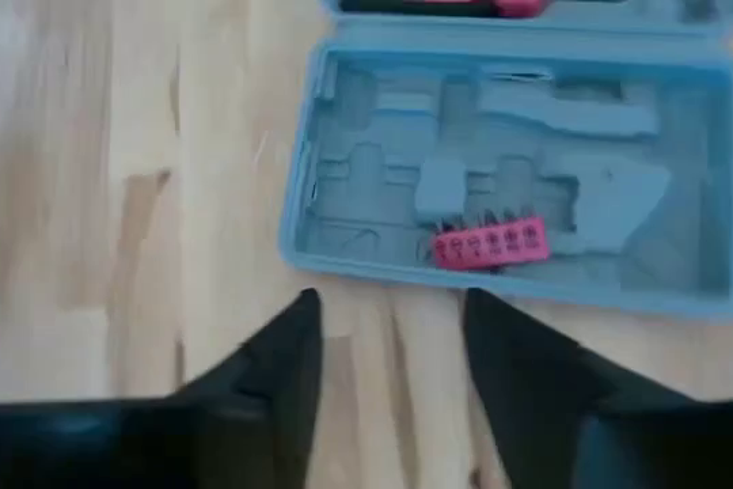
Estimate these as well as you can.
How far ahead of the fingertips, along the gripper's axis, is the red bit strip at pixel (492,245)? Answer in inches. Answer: Estimated 3.5 inches.
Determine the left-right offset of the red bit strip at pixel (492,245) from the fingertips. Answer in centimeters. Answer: 4.9 centimeters to the right.
